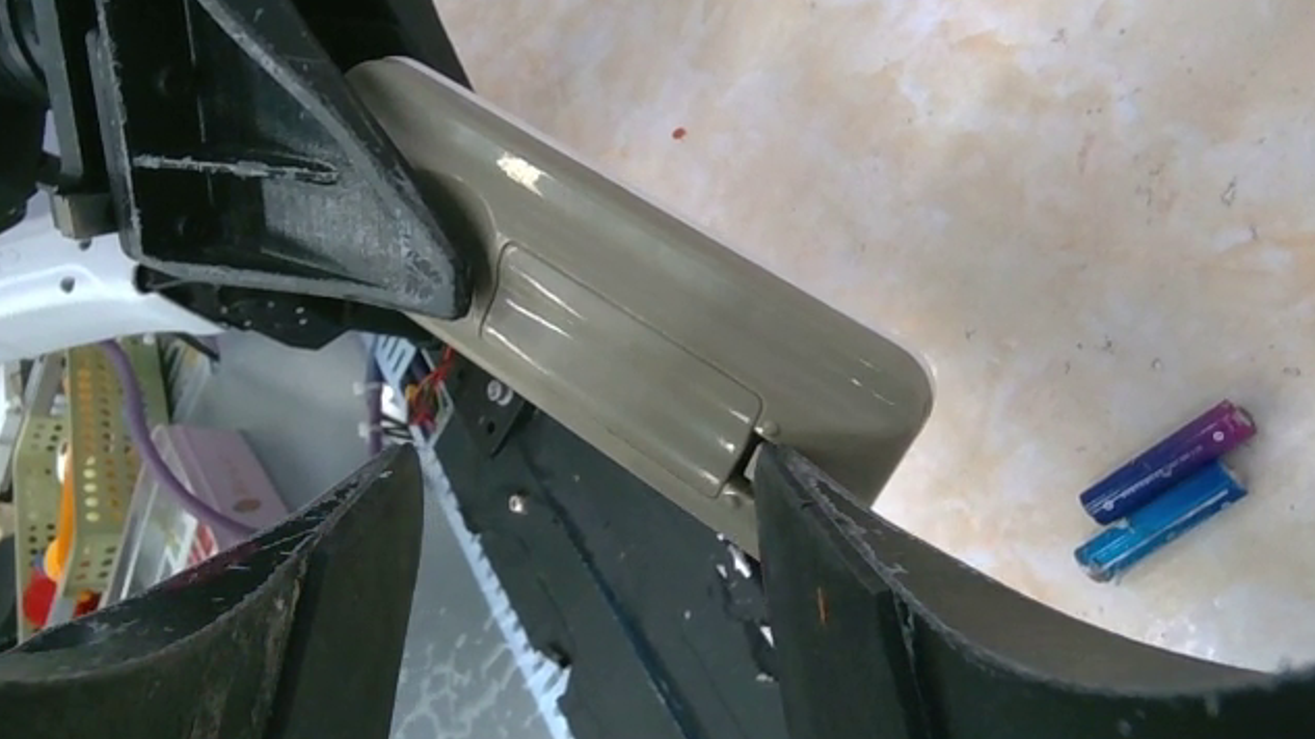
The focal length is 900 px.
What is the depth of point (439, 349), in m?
0.477
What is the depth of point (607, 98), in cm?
41.5
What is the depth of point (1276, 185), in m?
0.218
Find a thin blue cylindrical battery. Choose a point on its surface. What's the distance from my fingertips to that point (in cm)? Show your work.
Where the fingertips would meet: pixel (589, 464), depth ≈ 14.9 cm
Thin blue cylindrical battery: pixel (1210, 490), depth ≈ 21.3 cm
Forward = object depth − fingertip depth = 21.3 − 14.9 = 6.4 cm
Right of the fingertips ≈ 14.7 cm
Down from the fingertips ≈ 1.6 cm
Total distance = √(forward² + right² + down²) = √(6.4² + 14.7² + 1.6²) = 16.1 cm
